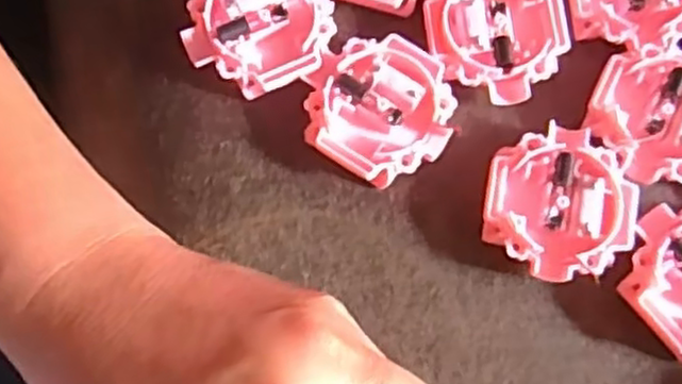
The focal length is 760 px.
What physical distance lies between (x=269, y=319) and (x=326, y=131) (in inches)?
3.52

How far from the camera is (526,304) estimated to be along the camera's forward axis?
27.4cm

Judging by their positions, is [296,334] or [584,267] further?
[584,267]

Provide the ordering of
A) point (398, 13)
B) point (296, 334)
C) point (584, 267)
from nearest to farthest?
point (296, 334) < point (584, 267) < point (398, 13)

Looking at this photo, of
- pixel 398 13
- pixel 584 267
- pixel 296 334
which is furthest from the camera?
pixel 398 13

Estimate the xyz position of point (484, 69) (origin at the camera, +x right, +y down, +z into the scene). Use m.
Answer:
(0.053, -0.045, 0.280)

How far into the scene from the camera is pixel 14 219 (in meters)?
0.222

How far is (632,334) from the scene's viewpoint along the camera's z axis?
0.273 metres

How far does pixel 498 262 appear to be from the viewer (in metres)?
0.277

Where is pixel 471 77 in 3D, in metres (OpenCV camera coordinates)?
(0.048, -0.042, 0.280)

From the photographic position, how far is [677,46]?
292 millimetres

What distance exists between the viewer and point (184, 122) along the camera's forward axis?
28.3 centimetres

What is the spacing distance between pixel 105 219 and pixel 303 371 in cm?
8.4

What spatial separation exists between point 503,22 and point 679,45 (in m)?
0.069

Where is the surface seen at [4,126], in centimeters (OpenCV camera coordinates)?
(-10.8, -2.1, 24.4)

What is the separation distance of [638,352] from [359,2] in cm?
16.5

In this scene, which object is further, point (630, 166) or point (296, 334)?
point (630, 166)

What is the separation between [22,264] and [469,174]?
0.516ft

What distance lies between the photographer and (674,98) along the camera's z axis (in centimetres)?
28.2

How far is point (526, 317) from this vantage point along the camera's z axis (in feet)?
0.895

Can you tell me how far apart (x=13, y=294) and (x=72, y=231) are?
24 millimetres

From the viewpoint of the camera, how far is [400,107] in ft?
0.905

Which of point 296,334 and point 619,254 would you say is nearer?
point 296,334
